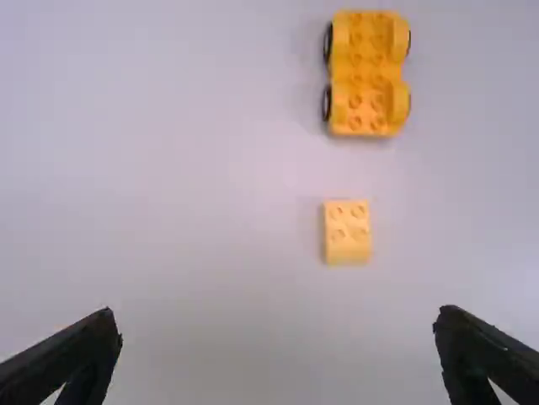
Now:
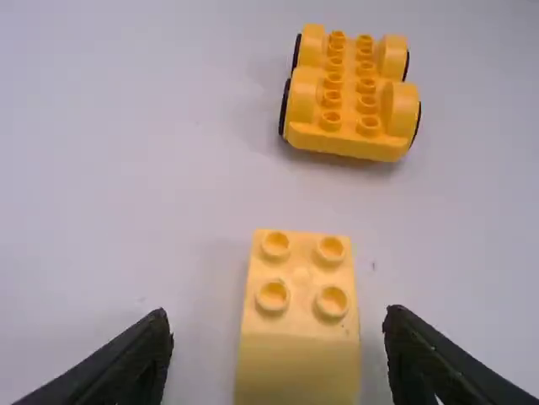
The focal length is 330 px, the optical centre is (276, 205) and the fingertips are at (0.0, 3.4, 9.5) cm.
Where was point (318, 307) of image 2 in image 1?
[355, 236]
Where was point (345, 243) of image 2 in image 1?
[365, 206]
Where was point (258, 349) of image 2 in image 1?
[335, 252]
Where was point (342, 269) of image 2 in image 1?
[364, 218]
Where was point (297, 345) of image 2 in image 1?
[350, 250]
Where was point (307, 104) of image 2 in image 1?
[343, 112]
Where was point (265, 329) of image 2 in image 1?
[336, 246]
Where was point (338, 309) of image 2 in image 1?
[364, 238]
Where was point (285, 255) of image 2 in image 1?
[340, 215]
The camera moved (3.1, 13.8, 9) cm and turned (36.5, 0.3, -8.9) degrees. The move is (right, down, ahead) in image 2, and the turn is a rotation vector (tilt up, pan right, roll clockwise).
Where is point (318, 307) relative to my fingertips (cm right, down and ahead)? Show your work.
In image 1: (355, 236)
Lens distortion: small
Corrected for the turn = (355, 236) rotated by (-36.5, -0.3, 8.9) degrees = (352, 519)
Parallax in y = 519 - 307 = 212 px
Pixels from centre = 519 - 205 = 314 px
Depth = (focal length * move down - pixels from centre * move ahead) / parallax = (330 * 13.8 - 314 * 9) / 212 = (4554 - 2826) / 212 = 1728 / 212 = 8.2 cm
Right of the camera = (x - centre x) * depth / focal length = (318 - 276) * 8.2 / 330 = 1.0 cm
Down from the camera = (y - centre y) * depth / focal length = (307 - 205) * 8.2 / 330 = 2.5 cm
Offset = (right, down, depth) - fingertips = (1.0, 2.5, 8.2) - (0.0, 3.4, 9.5) = (1.0, -0.9, -1.3) cm
Would the fingertips close on that exact spot? maybe
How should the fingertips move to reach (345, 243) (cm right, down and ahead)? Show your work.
In image 1: (365, 206)
Lens distortion: small
Corrected for the turn = (365, 206) rotated by (-36.5, -0.3, 8.9) degrees = (365, 469)
Parallax in y = 469 - 243 = 226 px
Pixels from centre = 469 - 205 = 264 px
Depth = (focal length * move down - pixels from centre * move ahead) / parallax = (330 * 13.8 - 264 * 9) / 226 = (4554 - 2376) / 226 = 2178 / 226 = 9.6 cm
Right of the camera = (x - centre x) * depth / focal length = (345 - 276) * 9.6 / 330 = 2.0 cm
Down from the camera = (y - centre y) * depth / focal length = (243 - 205) * 9.6 / 330 = 1.1 cm
Offset = (right, down, depth) - fingertips = (2.0, 1.1, 9.6) - (0.0, 3.4, 9.5) = (2.0, -2.3, 0.1) cm
Would the fingertips close on that exact spot? no
